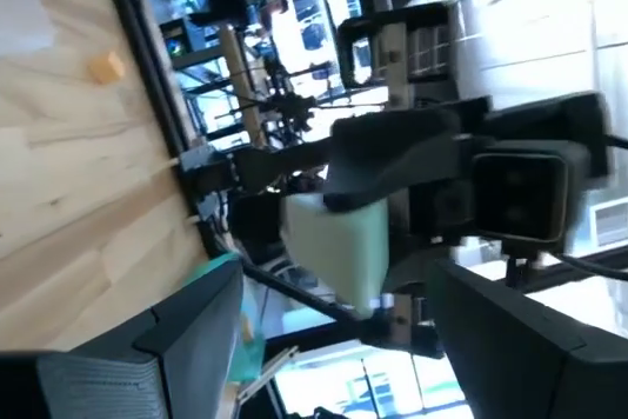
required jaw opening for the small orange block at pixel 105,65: 4.1 centimeters
